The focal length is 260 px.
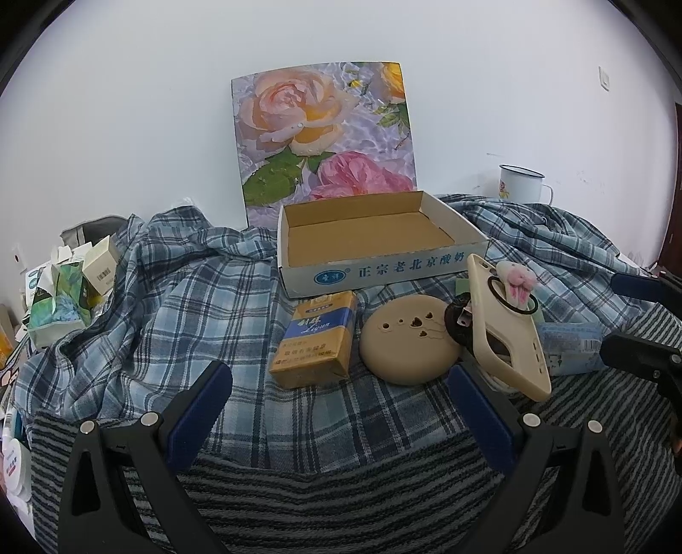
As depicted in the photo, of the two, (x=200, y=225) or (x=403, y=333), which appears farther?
(x=200, y=225)

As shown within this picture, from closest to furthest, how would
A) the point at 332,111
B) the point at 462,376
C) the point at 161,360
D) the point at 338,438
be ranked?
the point at 462,376 → the point at 338,438 → the point at 161,360 → the point at 332,111

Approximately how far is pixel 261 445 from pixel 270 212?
0.357 m

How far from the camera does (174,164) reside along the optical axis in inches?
14.83

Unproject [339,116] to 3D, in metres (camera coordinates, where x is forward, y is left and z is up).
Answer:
(0.369, 0.000, 0.282)

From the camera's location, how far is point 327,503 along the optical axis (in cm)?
10.6

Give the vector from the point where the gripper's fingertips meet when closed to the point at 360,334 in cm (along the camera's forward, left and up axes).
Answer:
(8.6, -1.8, -0.4)

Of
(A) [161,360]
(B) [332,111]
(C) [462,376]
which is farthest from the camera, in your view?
(B) [332,111]

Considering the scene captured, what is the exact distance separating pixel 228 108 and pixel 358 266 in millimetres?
370

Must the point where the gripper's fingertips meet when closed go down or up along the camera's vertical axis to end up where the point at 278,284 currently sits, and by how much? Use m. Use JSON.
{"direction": "up", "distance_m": 0.038}

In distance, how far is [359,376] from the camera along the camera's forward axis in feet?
0.643

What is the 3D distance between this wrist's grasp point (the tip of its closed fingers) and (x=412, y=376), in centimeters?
7.6

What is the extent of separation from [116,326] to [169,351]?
80mm

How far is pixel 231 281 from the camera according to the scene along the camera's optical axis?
0.306 metres

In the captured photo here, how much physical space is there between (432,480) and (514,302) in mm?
182

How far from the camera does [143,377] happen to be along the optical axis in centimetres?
19.3

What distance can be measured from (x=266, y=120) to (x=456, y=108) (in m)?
0.395

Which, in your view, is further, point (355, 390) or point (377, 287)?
point (377, 287)

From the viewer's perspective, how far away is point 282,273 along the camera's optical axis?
0.827ft

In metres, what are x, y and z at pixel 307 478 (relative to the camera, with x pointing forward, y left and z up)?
(0.126, 0.019, -0.114)

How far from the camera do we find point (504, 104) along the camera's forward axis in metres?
0.425

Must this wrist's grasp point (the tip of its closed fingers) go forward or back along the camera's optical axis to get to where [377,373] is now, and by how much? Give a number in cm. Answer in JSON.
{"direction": "forward", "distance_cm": 5.8}

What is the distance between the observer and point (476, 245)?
27.8cm

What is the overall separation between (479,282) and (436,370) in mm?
95

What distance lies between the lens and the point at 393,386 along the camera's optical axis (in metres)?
0.185

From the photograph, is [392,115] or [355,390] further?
[392,115]

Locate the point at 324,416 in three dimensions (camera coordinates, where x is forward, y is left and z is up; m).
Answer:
(0.168, 0.010, -0.090)
